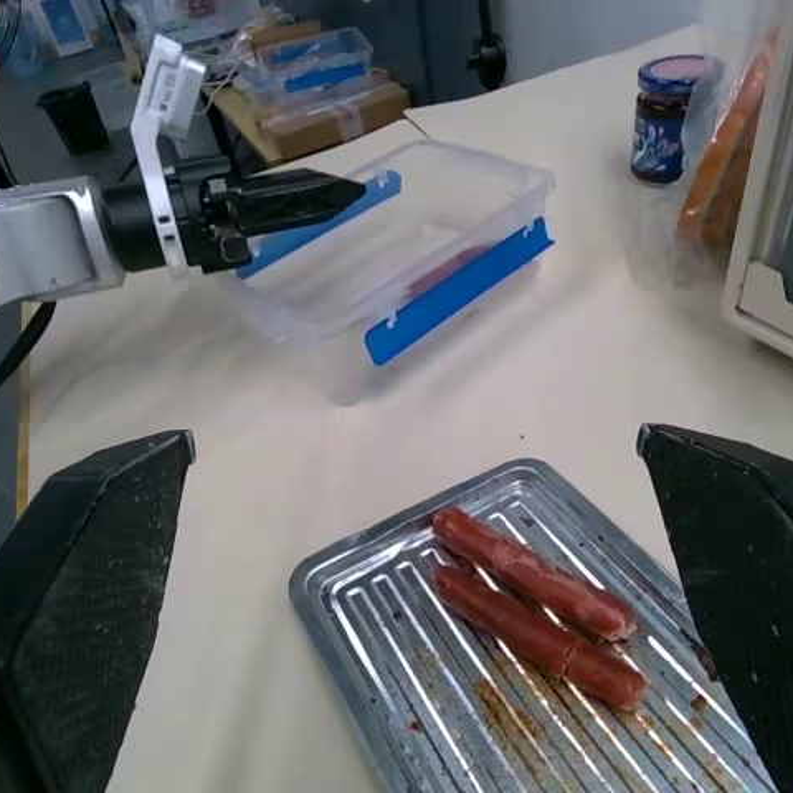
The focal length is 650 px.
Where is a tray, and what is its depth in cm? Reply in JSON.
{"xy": [453, 714], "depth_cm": 24.2}
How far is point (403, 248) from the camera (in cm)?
50.5
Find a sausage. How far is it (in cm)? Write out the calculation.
Position in the image: (595, 610)
Opposite edges: (434, 522), (634, 631)
Span in the image = sqrt((634 - 434)**2 + (631 - 522)**2) = 228 px
Physical span ~ 9.3 cm
Depth = focal length * physical span / span in the image = 650 * 9.3 / 228 = 26.5 cm
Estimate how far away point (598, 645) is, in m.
0.254
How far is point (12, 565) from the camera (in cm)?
6.2
